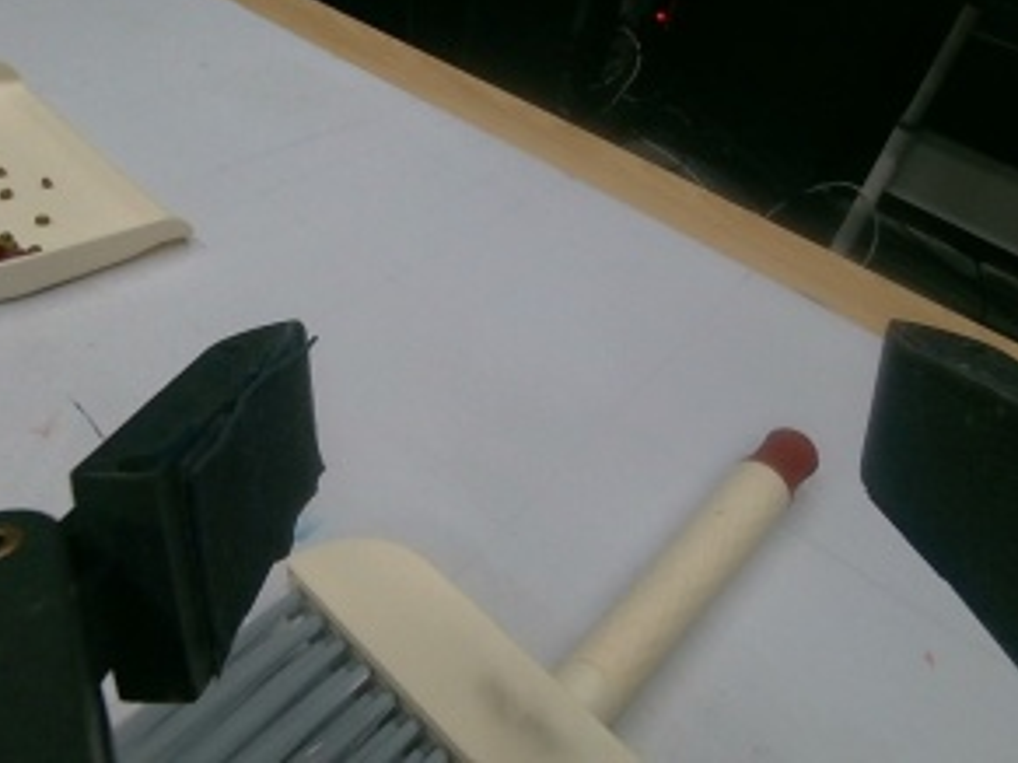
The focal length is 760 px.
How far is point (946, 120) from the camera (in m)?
1.43
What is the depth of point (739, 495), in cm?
25.8
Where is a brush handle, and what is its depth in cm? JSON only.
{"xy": [638, 631], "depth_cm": 21.8}
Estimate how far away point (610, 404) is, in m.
0.31
